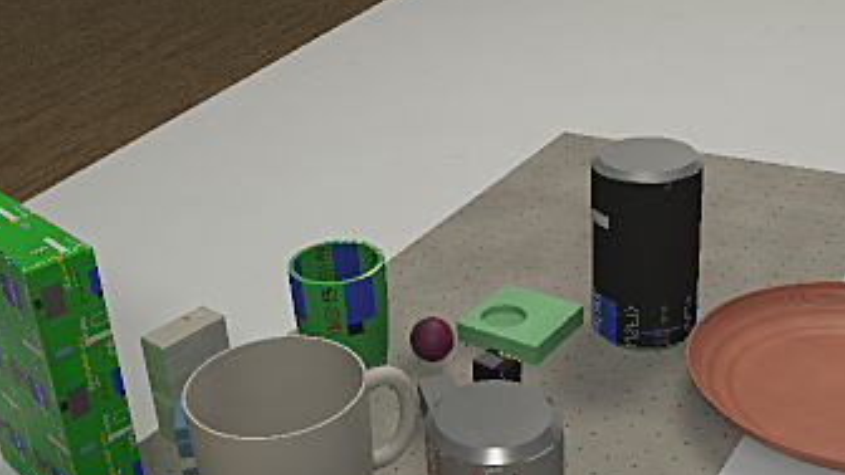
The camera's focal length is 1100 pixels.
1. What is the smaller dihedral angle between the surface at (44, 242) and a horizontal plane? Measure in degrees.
0°.
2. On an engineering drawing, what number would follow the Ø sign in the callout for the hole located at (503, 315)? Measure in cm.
3.0 cm.
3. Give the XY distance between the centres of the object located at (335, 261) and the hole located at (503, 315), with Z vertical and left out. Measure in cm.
10.5 cm.
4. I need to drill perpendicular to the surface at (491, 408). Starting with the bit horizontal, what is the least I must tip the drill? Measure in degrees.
90°.
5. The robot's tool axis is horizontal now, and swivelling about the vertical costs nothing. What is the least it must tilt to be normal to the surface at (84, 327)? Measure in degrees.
0°.
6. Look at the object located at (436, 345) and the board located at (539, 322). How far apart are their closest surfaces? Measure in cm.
1.2 cm.
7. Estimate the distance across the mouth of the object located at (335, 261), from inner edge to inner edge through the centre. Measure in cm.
5.3 cm.
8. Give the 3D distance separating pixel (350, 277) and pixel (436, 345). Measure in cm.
7.3 cm.
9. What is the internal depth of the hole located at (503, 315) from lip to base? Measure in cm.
0.6 cm.
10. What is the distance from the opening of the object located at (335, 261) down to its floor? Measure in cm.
6.5 cm.
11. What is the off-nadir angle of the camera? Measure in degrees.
64°.
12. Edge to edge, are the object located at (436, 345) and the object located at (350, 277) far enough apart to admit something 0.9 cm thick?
Yes.
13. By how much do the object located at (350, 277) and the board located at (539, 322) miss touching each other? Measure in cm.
4.6 cm.
